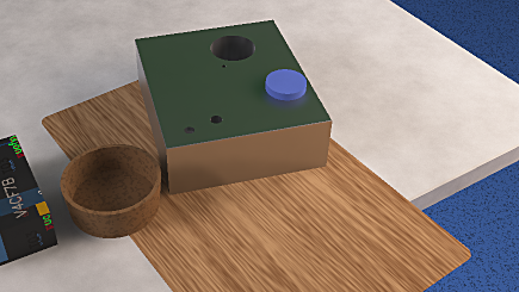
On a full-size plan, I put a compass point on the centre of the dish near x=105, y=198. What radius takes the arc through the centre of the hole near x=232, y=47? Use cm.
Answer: 21
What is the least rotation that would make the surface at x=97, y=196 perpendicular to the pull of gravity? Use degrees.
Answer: 0
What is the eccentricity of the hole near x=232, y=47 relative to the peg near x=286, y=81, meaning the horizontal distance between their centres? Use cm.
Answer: 9
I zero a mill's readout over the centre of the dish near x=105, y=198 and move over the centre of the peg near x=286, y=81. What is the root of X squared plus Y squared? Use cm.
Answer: 20
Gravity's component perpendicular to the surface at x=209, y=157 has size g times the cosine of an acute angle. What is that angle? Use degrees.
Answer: 90
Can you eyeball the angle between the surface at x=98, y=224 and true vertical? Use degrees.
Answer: 6
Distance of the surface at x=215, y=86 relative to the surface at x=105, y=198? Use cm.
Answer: 16
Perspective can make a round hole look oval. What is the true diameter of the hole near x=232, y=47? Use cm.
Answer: 5
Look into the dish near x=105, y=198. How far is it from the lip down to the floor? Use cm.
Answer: 3
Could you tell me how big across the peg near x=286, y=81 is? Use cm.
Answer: 4
